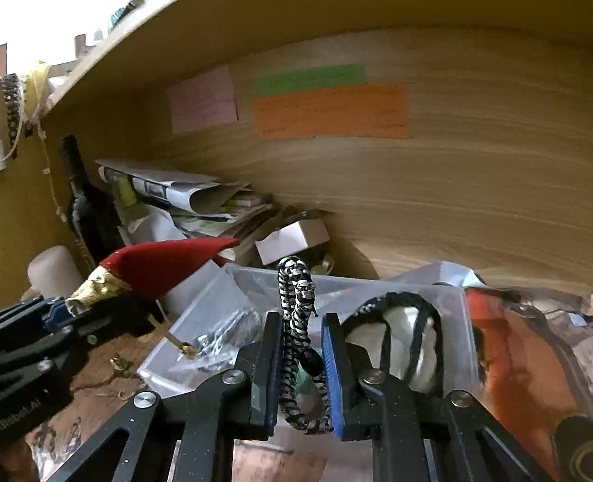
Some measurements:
[request] If I drew a straight line from the spot at pixel (116, 205) to the spot at pixel (328, 282), how long would it be (cm)? Just the number.
[reply] 28.9
[request] What's the camera's distance to the spot at pixel (116, 205) (cm)? Just the number.
[reply] 32.4
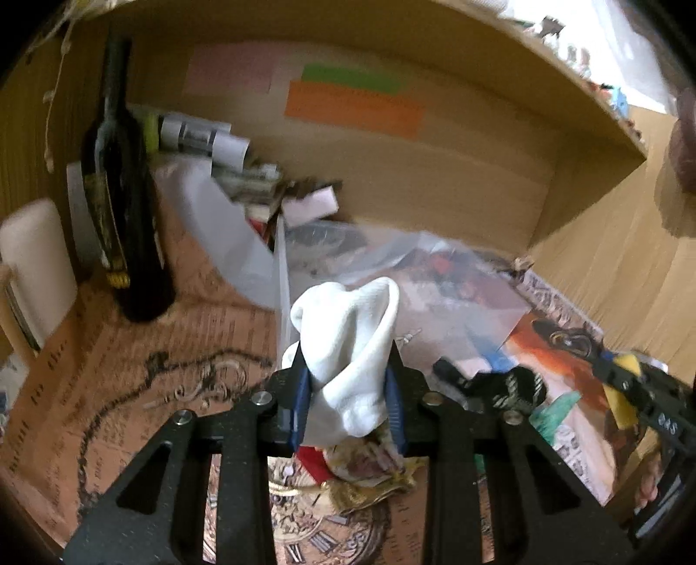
[request] If I drew a straight line from the spot at pixel (170, 365) to the spot at pixel (244, 292), how long would it be (cm)? Just the number.
[reply] 11.8
[request] What's the camera's distance to the spot at pixel (328, 213) (cm)? Just the number.
[reply] 34.8
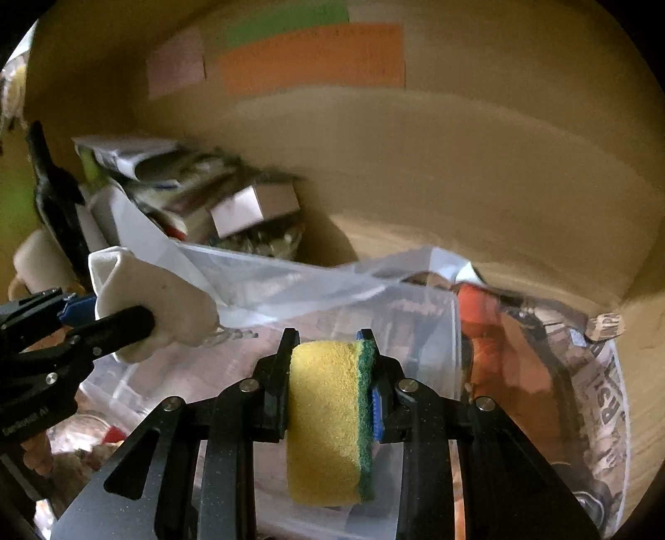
[request] If I drew a straight line from the spot at pixel (346, 147) to the spot at pixel (450, 252), how long would it be (cm)? Just the number.
[reply] 14.7
[request] What's the camera's distance to the spot at pixel (323, 95) (cm)? Just the number.
[reply] 19.7
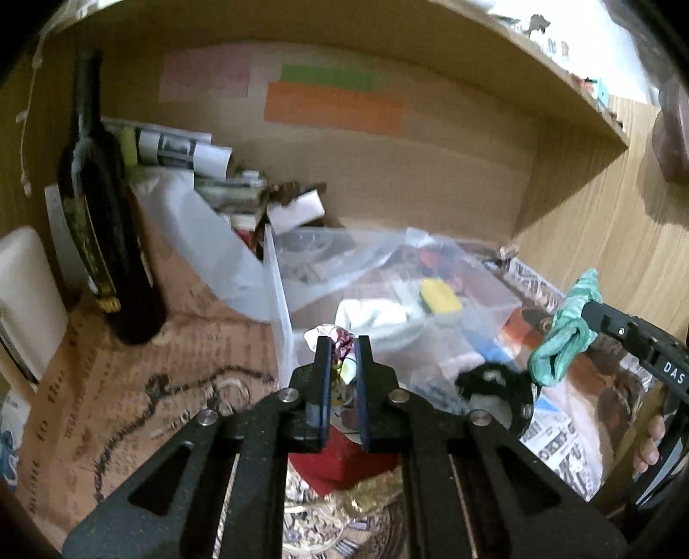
[request] If I drew a straight line from the spot at pixel (405, 128) to the spot at pixel (383, 83), how long would it be (cm)? Just the number.
[reply] 8.2
[request] What's the camera's distance to the spot at pixel (297, 68) (cm)? Just the number.
[reply] 28.1
